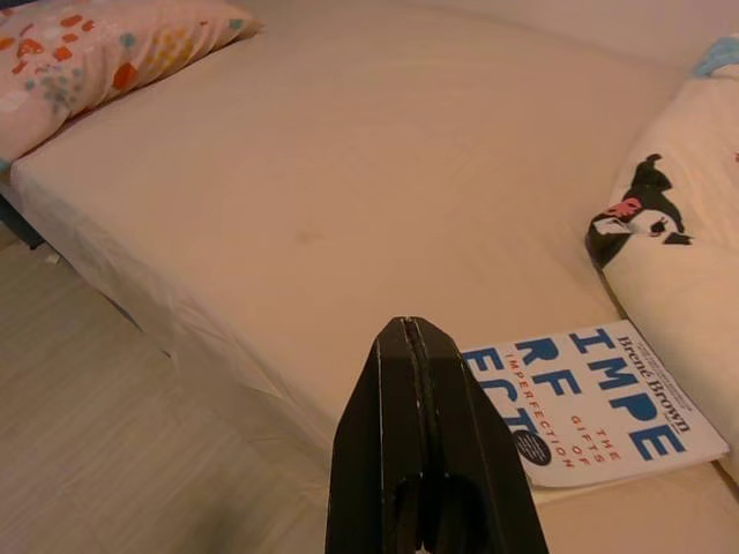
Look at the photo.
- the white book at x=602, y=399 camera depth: 38.4 cm.
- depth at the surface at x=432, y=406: 7.6 cm.
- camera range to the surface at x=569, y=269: 48.6 cm.
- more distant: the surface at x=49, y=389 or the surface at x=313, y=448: The surface at x=49, y=389.
